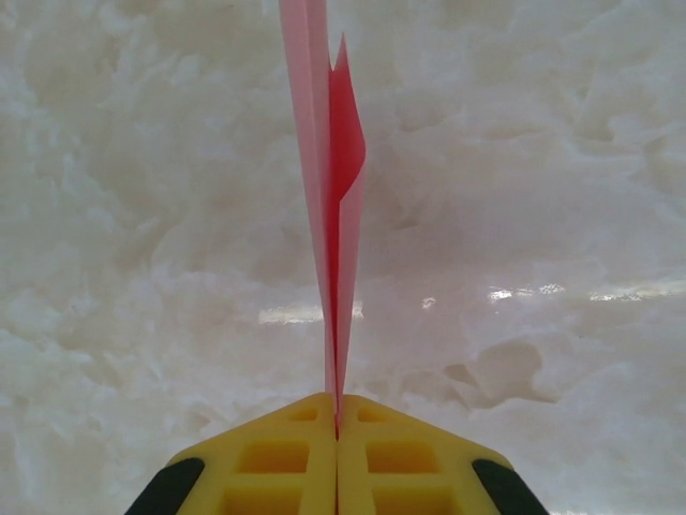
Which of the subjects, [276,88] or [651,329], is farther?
[276,88]

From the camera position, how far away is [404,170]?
0.629 ft

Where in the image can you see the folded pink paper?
(334, 215)

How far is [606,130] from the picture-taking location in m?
0.171

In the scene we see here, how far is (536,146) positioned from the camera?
178 millimetres

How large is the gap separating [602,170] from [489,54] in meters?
0.069

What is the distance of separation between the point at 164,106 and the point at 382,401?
0.619 ft

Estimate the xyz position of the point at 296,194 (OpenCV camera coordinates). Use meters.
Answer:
(-0.019, -0.032, 0.205)

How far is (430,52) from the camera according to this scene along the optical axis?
7.49 inches

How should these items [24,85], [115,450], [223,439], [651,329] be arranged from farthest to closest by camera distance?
[24,85] > [115,450] > [651,329] > [223,439]

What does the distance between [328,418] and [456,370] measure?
0.121m

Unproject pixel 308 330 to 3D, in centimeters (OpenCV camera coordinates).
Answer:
(-1.3, 3.3, 20.2)

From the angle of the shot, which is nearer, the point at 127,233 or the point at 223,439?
the point at 223,439

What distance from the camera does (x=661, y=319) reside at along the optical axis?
165 mm

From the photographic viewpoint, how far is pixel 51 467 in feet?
0.793

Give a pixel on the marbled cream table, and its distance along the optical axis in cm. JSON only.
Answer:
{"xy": [536, 215], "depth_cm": 17.7}

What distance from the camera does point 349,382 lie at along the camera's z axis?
19.7cm

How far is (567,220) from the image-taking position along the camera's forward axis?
0.174 meters

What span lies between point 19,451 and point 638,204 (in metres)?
0.348
